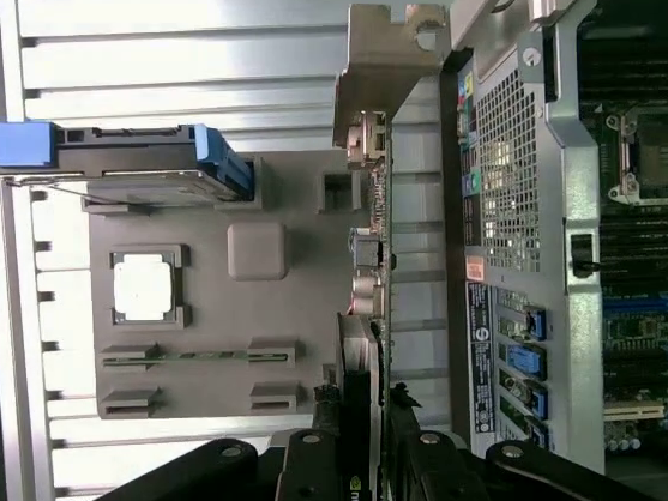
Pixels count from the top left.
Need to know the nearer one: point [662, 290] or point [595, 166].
Point [595, 166]

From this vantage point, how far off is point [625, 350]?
366 millimeters

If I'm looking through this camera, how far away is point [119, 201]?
328 millimeters

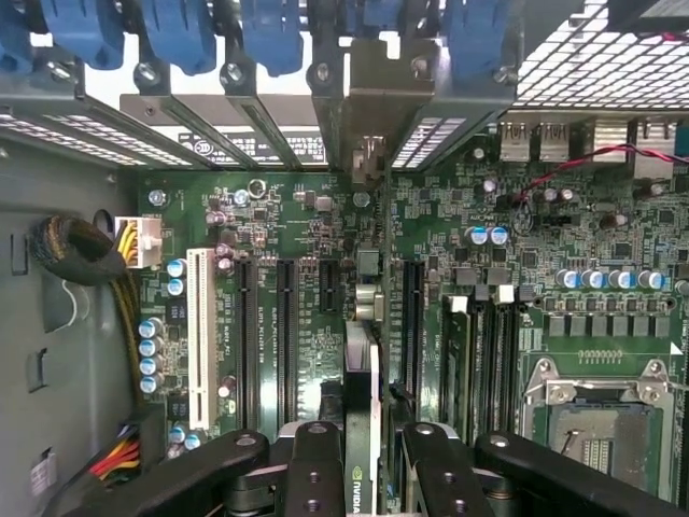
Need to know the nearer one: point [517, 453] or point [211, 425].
Point [517, 453]

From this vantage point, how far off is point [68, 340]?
169 millimeters

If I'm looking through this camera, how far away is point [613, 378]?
209 millimeters

